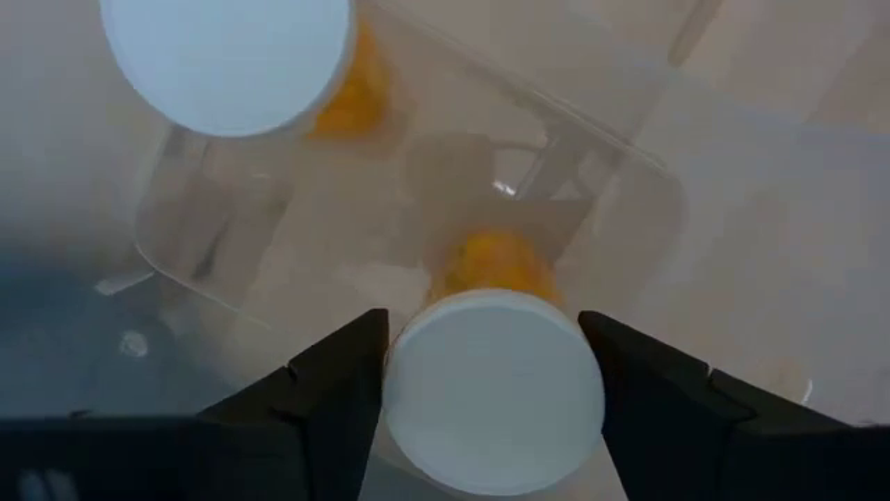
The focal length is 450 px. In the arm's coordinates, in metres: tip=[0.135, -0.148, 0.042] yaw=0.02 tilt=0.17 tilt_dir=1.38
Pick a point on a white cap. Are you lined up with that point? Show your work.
White cap: pixel (495, 398)
Spot straight below the gripper: (490, 333)
Error right in the image ≈ -0.003 m
Error up in the image ≈ -0.001 m
Image right, in the arm's axes = (cos(yaw), sin(yaw)) = (cos(0.02), sin(0.02)) = (1.000, 0.020)
Image up, in the arm's axes = (-sin(yaw), cos(yaw)) = (-0.020, 1.000)
Move = error right · image right + error up · image up = -0.003 · (1.000, 0.020) + (-0.001) · (-0.020, 1.000) = (-0.003, -0.001) m
Target = tip + move = (0.135, -0.148) + (-0.003, -0.001) = (0.132, -0.149) m
Distance to move = √((-0.003)² + (-0.001)²) = 0.003 m
Lined up (within 0.02 m)? 0.003 < 0.02, so yes
